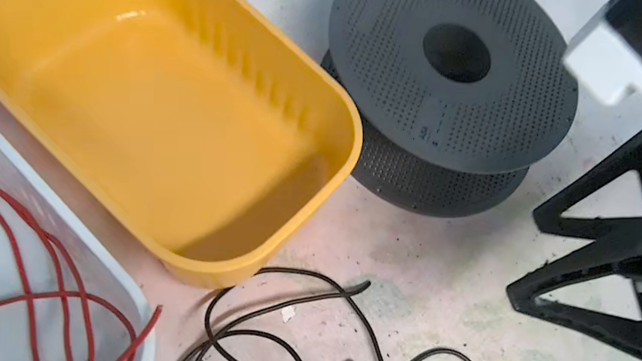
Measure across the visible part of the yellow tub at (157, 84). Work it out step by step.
True size ≈ 16.5 cm
Edges: (74, 174), (245, 1)
Size in the image = √((245 − 74)² + (174 − 1)²) = 243 px
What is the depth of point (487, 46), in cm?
39.8
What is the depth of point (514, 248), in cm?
41.0
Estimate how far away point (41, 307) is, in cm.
31.3
